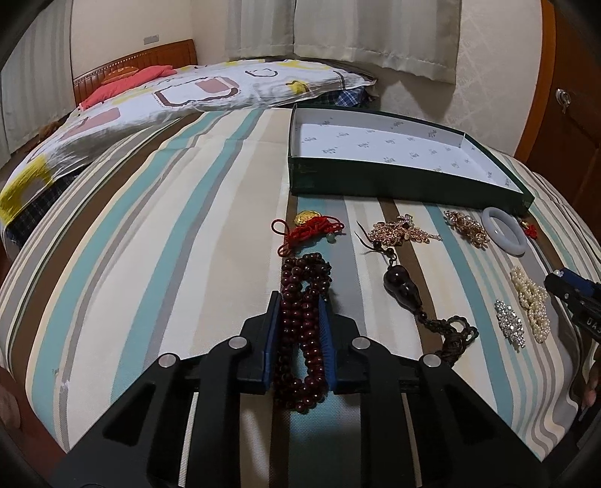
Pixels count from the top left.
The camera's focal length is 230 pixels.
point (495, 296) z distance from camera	131 millimetres
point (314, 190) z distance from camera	199 millimetres
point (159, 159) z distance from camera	259 millimetres
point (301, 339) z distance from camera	100 millimetres
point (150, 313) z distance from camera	117 millimetres
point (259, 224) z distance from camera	175 millimetres
